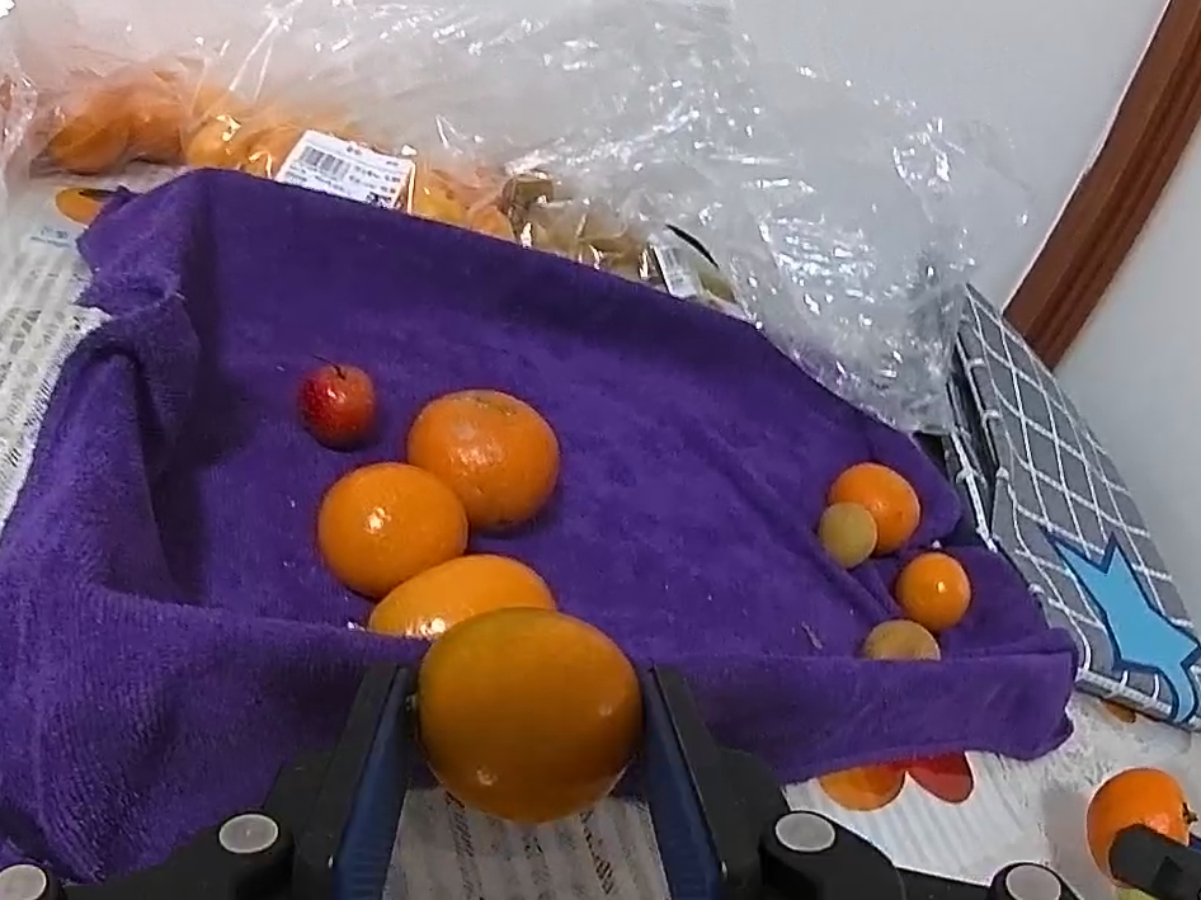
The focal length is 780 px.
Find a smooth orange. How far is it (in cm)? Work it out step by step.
Location: (489, 444)
Opposite edges: (437, 399), (541, 506)
Size in the image = sqrt((541 - 437)^2 + (506 - 399)^2) = 149 px
True size: about 4.1 cm
Depth = focal length * true size / size in the image = 780 * 4.1 / 149 = 21.5 cm
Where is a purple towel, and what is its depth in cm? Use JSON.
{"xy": [158, 645], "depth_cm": 11.4}
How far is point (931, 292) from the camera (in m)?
0.38
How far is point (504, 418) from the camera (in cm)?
21.1
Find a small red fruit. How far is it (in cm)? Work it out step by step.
Location: (334, 399)
Opposite edges: (337, 364), (337, 448)
Size in the image = 448 - 364 = 84 px
True size: about 2.4 cm
Depth = focal length * true size / size in the image = 780 * 2.4 / 84 = 22.3 cm
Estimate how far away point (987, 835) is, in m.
0.21
